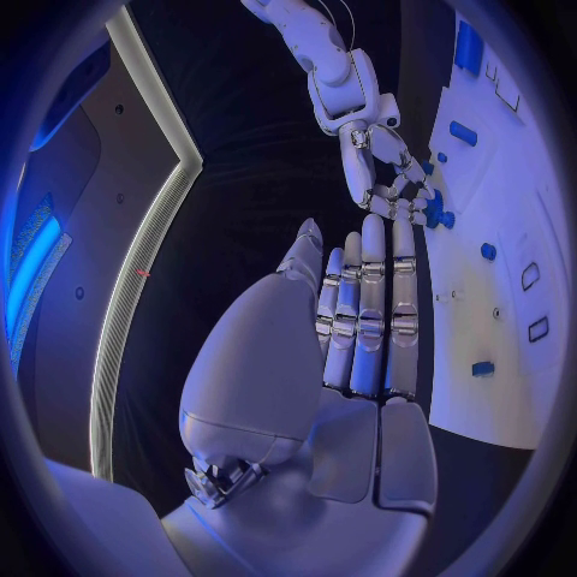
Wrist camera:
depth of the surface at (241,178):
107.5 cm
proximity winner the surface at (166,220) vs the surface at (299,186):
the surface at (299,186)
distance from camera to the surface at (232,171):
114.1 cm
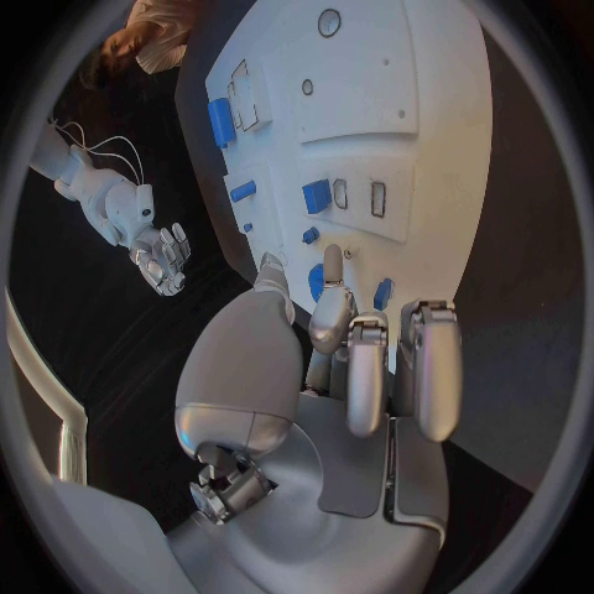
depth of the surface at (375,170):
10.7 cm
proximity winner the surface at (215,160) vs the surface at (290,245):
the surface at (290,245)
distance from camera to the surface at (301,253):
24.5 cm
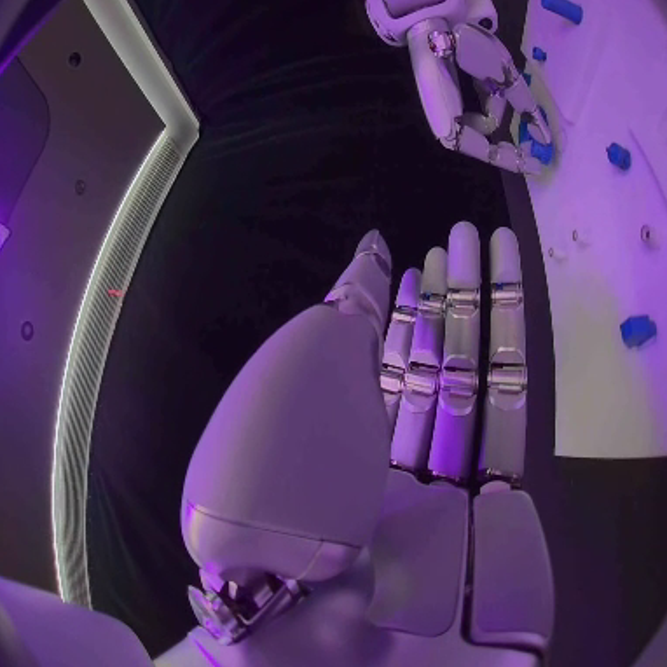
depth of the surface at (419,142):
73.0 cm
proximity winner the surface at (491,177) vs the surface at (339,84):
the surface at (491,177)
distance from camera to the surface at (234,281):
81.4 cm
